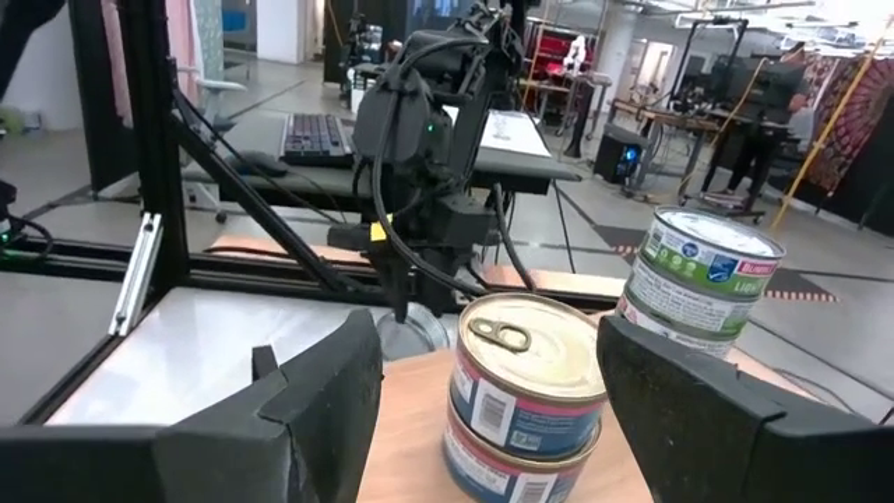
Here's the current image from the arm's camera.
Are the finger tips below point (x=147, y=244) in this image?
Yes
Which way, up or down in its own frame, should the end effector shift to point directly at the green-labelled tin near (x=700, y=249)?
Down
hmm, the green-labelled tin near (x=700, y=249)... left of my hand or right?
Right
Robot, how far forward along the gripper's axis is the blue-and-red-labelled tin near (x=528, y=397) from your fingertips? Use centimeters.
Approximately 6.8 centimeters
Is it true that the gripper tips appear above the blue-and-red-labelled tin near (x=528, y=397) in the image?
Yes
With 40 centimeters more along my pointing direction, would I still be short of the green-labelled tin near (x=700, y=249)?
No
